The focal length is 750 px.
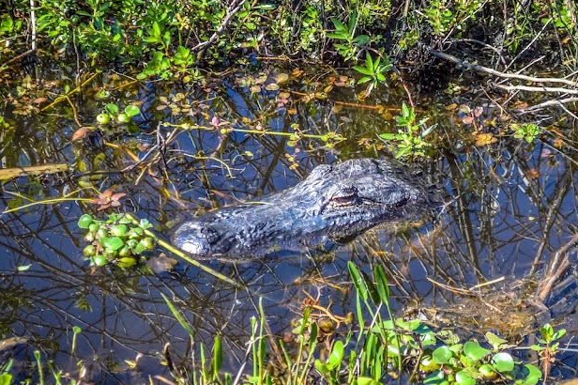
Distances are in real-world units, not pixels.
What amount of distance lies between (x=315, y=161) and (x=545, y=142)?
1330 mm

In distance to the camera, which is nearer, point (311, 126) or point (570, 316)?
point (570, 316)

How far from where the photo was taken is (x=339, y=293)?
10.7 feet

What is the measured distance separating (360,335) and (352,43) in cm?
225

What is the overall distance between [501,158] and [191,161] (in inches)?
67.4

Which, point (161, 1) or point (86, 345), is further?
point (161, 1)

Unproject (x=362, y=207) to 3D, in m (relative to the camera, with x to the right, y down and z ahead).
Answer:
(0.36, 0.07, 3.62)

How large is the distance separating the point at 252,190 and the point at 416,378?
1.50 metres

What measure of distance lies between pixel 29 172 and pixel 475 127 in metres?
2.47

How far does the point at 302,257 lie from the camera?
3466mm

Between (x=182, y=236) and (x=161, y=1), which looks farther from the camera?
(x=161, y=1)

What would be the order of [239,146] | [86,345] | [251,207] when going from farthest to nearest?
[239,146] → [251,207] → [86,345]

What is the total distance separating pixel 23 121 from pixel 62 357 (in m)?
1.92

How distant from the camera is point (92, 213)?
12.2 ft

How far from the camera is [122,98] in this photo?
15.3 ft

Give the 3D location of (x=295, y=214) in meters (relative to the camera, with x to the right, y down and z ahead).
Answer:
(0.03, 0.10, 3.56)

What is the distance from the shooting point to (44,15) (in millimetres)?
4407

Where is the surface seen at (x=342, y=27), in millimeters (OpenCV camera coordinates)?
(311, -948, 4296)

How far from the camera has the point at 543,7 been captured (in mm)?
4652

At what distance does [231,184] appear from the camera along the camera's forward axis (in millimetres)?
3983

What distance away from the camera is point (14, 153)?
13.9 feet

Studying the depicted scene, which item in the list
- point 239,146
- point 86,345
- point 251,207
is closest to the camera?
point 86,345

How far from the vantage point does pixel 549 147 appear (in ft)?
13.7
